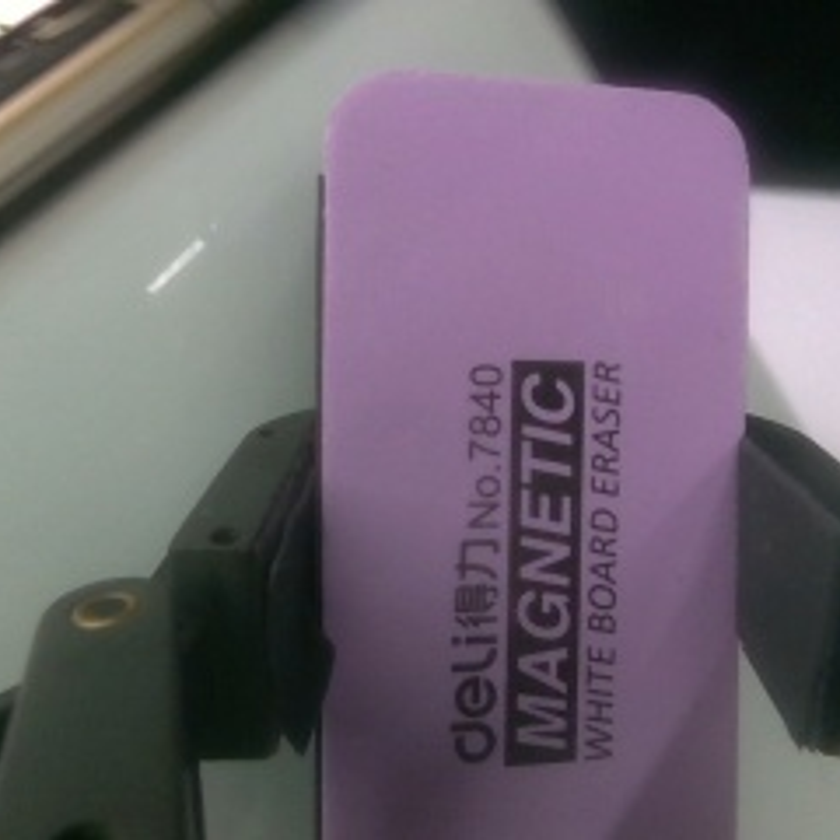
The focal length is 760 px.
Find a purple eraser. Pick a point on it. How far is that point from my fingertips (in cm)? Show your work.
Where the fingertips would meet: pixel (513, 463), depth ≈ 11.2 cm
Purple eraser: pixel (533, 309), depth ≈ 7.7 cm
Ahead = object depth - fingertip depth = 7.7 - 11.2 = -3.5 cm
Right of the fingertips ≈ -0.1 cm
Down from the fingertips ≈ -1.8 cm
Total distance = sqrt(ahead^2 + right^2 + down^2) = sqrt((-3.5)^2 + (-0.1)^2 + (-1.8)^2) = 3.9 cm
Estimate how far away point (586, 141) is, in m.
0.078
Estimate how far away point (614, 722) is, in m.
0.076
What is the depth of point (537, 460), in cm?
7.7
